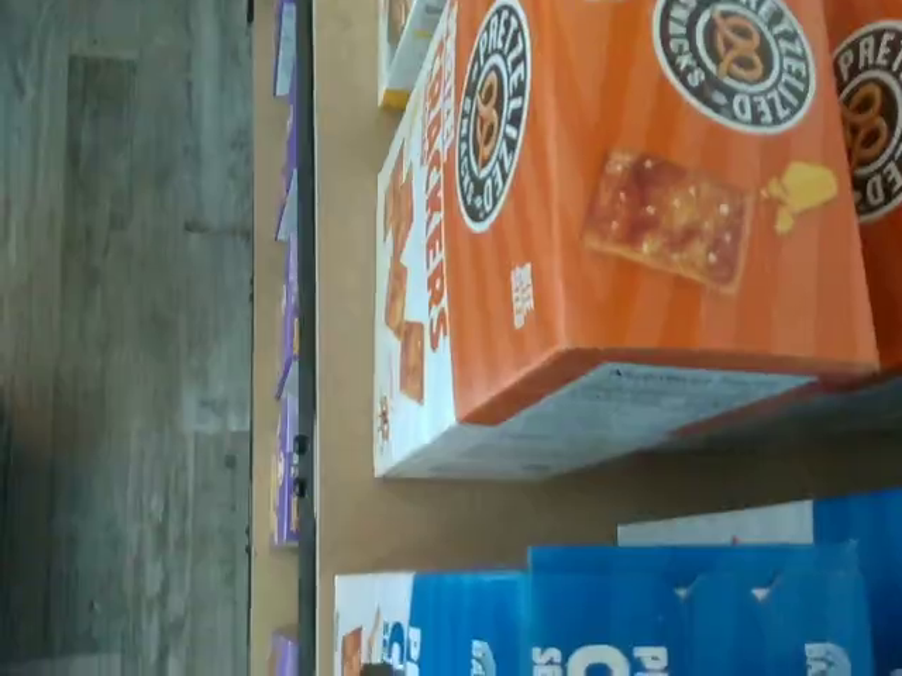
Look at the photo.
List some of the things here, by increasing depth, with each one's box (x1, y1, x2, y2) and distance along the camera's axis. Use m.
- orange cracker box: [373, 0, 878, 479], 0.167 m
- blue cracker box: [530, 546, 872, 676], 0.171 m
- blue cracker box: [333, 572, 526, 676], 0.202 m
- blue cracker box: [619, 490, 902, 676], 0.228 m
- white and yellow box: [378, 0, 445, 110], 0.342 m
- purple box: [271, 396, 300, 546], 0.787 m
- purple box: [276, 237, 300, 399], 0.916 m
- purple box: [273, 0, 297, 97], 0.970 m
- purple box: [276, 77, 297, 241], 1.009 m

